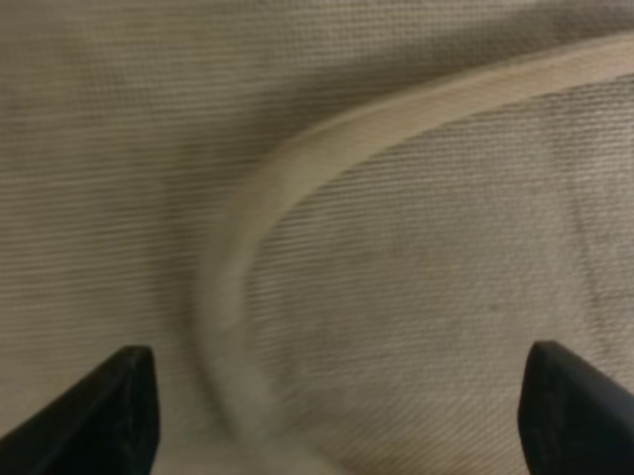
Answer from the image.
What's the z-distance of the spot at [439, 452] from the camera in centimetres? No need to be exact. Spell it out.
Answer:
twenty-two centimetres
How far is the spot at [263, 49] from where the picture was taken in centimetres? No need to be exact. Spell it out.
Answer:
nineteen centimetres
How far away does the spot at [416, 456] sit from the point where this was shot in centimetres? No need to be exact. Spell it out.
Answer:
twenty-two centimetres
